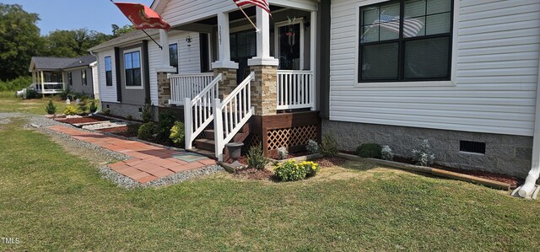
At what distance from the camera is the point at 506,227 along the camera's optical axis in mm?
3629

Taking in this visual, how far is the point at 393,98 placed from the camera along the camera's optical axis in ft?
21.8

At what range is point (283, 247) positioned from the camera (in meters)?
3.33

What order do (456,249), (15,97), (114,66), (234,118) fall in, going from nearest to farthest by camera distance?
(456,249) < (234,118) < (114,66) < (15,97)

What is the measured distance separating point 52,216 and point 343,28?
19.8ft

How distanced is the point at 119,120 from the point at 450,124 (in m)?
13.3

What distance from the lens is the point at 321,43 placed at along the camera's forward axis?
7.63 m

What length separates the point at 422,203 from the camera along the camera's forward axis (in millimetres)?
4371

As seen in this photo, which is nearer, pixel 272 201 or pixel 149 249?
pixel 149 249

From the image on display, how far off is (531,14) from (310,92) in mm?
4170

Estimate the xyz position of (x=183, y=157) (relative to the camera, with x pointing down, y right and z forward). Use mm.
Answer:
(620, -1718, 6891)

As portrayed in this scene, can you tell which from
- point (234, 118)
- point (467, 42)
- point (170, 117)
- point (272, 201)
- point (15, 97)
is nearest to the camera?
point (272, 201)

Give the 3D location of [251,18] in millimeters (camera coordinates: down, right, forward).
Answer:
(-2965, -498, 9523)

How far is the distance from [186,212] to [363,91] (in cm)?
450

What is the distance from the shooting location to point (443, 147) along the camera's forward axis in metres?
6.10

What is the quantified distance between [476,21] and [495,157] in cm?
217

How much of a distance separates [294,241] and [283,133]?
156 inches

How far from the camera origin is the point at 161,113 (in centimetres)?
943

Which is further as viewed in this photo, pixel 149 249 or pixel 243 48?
pixel 243 48

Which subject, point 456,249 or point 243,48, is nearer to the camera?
point 456,249

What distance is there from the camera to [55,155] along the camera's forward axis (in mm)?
7559

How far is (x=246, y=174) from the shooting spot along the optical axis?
19.2 feet

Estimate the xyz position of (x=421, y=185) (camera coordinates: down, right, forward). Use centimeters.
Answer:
(87, 221, 506)
